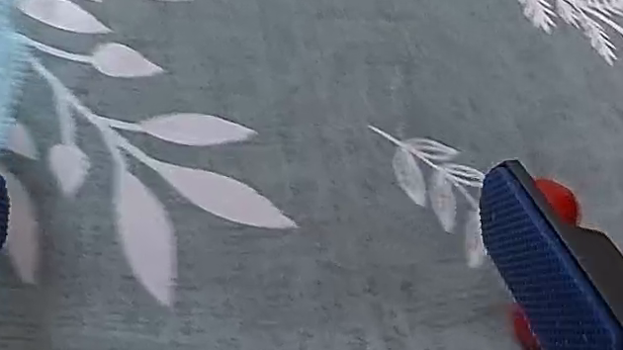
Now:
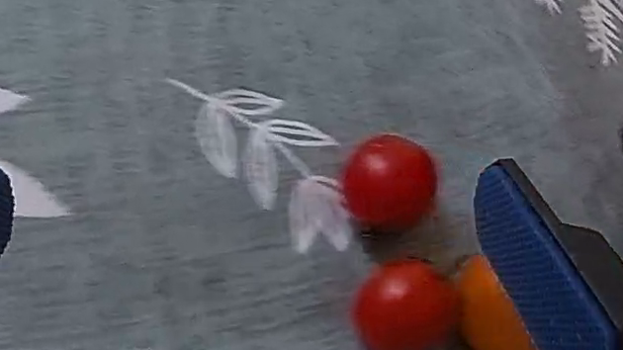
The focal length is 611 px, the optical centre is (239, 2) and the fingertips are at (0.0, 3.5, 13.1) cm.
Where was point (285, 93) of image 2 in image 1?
[458, 144]
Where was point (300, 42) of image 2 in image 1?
[467, 104]
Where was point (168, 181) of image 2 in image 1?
[373, 205]
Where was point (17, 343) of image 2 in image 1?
[252, 327]
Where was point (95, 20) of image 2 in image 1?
[303, 72]
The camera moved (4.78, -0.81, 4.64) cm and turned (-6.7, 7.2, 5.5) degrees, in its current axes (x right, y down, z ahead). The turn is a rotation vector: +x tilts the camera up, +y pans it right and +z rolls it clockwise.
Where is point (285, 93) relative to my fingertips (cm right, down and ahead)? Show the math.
In image 1: (458, 144)
Lens distortion: too large to triangulate
Estimated depth ~ 20.1 cm
Right of the camera = (x - centre x) * depth / focal length = (285 - 239) * 20.1 / 611 = 1.5 cm
Down from the camera = (y - centre y) * depth / focal length = (93 - 2) * 20.1 / 611 = 3.0 cm
From the fingertips = (right, down, depth) - fingertips = (1.5, 3.0, 20.1) - (0.0, 3.5, 13.1) = (1.5, -0.5, 7.0) cm
Would closing now pinch that exact spot? no
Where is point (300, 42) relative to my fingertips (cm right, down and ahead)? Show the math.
In image 1: (467, 104)
Lens distortion: too large to triangulate
Estimated depth ~ 21.8 cm
Right of the camera = (x - centre x) * depth / focal length = (300 - 239) * 21.8 / 611 = 2.2 cm
Down from the camera = (y - centre y) * depth / focal length = (42 - 2) * 21.8 / 611 = 1.4 cm
From the fingertips = (right, down, depth) - fingertips = (2.2, 1.4, 21.8) - (0.0, 3.5, 13.1) = (2.2, -2.1, 8.7) cm
Would closing now pinch that exact spot? no
